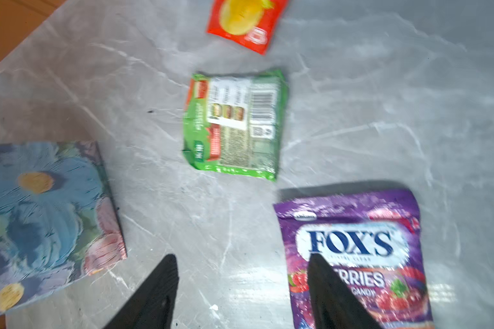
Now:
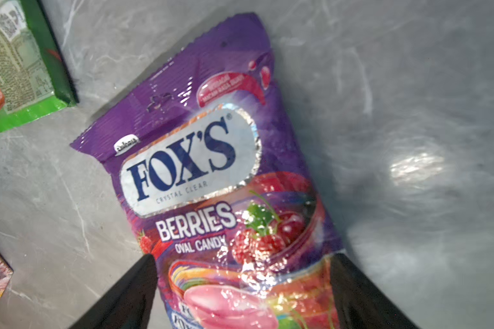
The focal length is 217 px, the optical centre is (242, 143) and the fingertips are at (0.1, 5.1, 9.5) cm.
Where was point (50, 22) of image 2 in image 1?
[280, 138]
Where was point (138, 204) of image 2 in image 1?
[309, 253]
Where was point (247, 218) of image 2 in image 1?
[392, 285]
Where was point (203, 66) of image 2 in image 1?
[379, 202]
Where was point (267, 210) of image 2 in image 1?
[404, 285]
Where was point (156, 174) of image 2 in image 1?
[332, 242]
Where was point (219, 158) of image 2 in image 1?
[381, 250]
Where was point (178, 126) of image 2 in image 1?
[353, 223]
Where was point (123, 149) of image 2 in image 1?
[302, 218]
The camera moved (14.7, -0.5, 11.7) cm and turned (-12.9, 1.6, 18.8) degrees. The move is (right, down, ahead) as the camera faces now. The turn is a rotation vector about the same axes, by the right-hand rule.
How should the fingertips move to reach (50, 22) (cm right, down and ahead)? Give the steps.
Match in image 1: (280, 138)
Lens distortion: small
Corrected for the turn = (280, 138) rotated by (12.9, -1.6, -18.8) degrees = (263, 77)
Disparity in x = 263 - 50 = 213 px
Pixels from centre = 263 - 242 = 21 px
Depth = (focal length * move right - pixels from centre * move ahead) / disparity = (217 * 14.7 - 21 * 11.7) / 213 = (3189.9 - 245.7) / 213 = 2944.2 / 213 = 13.8 cm
Right of the camera: about -12.3 cm
Down from the camera: about -7.2 cm
From the fingertips = (right, down, depth) - fingertips = (-12.3, -7.2, 13.8) - (0.1, 5.1, 9.5) = (-12.4, -12.3, 4.3) cm
Is that point where the fingertips would close? no
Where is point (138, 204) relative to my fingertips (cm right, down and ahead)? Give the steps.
Match in image 1: (309, 253)
Lens distortion: small
Corrected for the turn = (309, 253) rotated by (12.9, -1.6, -18.8) degrees = (320, 174)
Disparity in x = 320 - 138 = 182 px
Pixels from centre = 320 - 242 = 78 px
Depth = (focal length * move right - pixels from centre * move ahead) / disparity = (217 * 14.7 - 78 * 11.7) / 182 = (3189.9 - 912.6) / 182 = 2277.3 / 182 = 12.5 cm
Right of the camera: about -6.0 cm
Down from the camera: about 3.3 cm
From the fingertips = (right, down, depth) - fingertips = (-6.0, 3.3, 12.5) - (0.1, 5.1, 9.5) = (-6.1, -1.8, 3.0) cm
Is that point where the fingertips would close? no
